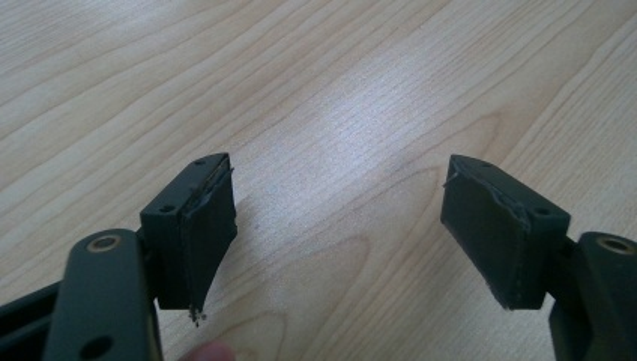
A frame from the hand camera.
| the surface at [29, 145] distance from viewpoint (centimetres) | 12 |
| the surface at [454, 78] range from camera (centimetres) | 14 |
| viewer distance to the surface at [358, 297] (centimetres) | 11 |
| the surface at [78, 215] depth value (centimetres) | 11 |
| measured depth of the surface at [175, 191] (centimetres) | 8 |
| camera-to-surface at [392, 282] distance (centimetres) | 11 |
| the surface at [621, 146] distance to camera (centimetres) | 14 |
